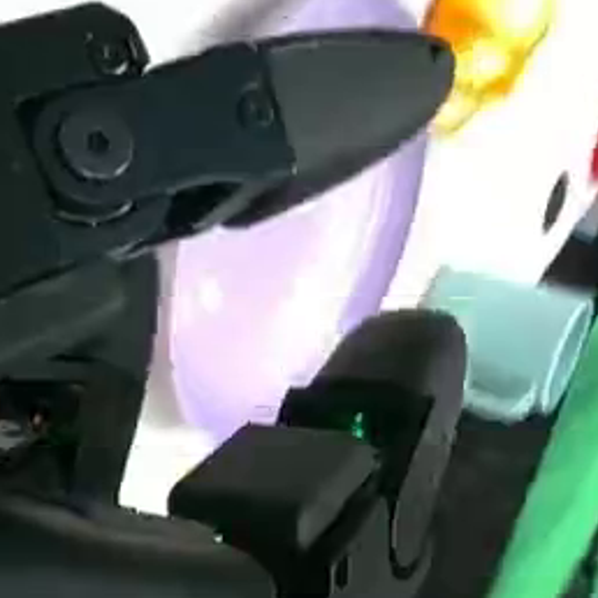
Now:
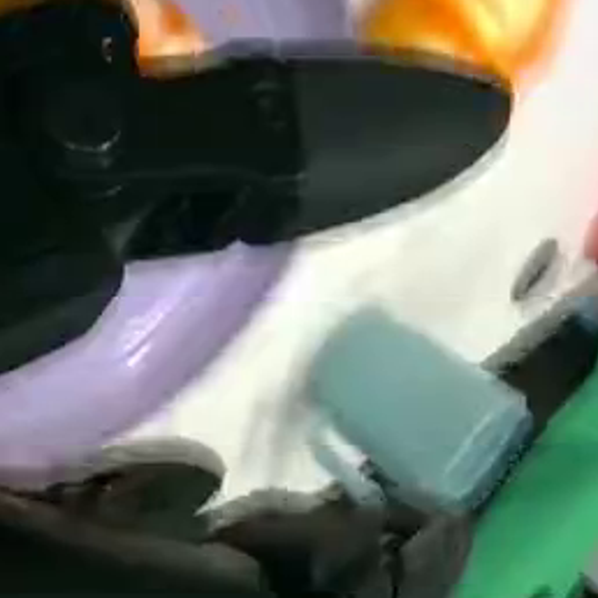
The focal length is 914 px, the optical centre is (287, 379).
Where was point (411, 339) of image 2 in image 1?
[486, 279]
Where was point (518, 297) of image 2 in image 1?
[549, 226]
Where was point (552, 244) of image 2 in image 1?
[566, 175]
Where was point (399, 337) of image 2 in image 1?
[477, 279]
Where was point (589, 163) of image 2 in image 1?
[580, 98]
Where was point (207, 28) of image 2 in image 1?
hidden
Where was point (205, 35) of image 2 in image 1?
hidden
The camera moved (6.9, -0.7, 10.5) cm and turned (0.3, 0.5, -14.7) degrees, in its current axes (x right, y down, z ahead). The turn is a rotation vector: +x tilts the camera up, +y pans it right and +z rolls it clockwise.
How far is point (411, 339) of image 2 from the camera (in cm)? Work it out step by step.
In image 1: (486, 279)
Lens distortion: small
Corrected for the turn = (486, 279) rotated by (-0.3, -0.5, 14.7) degrees = (496, 337)
Disparity in x = 496 - 411 = 85 px
Pixels from centre = 496 - 287 = 209 px
Depth = (focal length * move right - pixels from centre * move ahead) / disparity = (914 * 6.9 - 209 * 10.5) / 85 = (6306.6 - 2194.5) / 85 = 4112.1 / 85 = 48.4 cm
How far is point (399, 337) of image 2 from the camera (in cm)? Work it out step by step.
In image 1: (477, 279)
Lens distortion: small
Corrected for the turn = (477, 279) rotated by (-0.3, -0.5, 14.7) degrees = (487, 334)
Disparity in x = 487 - 399 = 88 px
Pixels from centre = 487 - 287 = 200 px
Depth = (focal length * move right - pixels from centre * move ahead) / disparity = (914 * 6.9 - 200 * 10.5) / 88 = (6306.6 - 2100) / 88 = 4206.6 / 88 = 47.8 cm
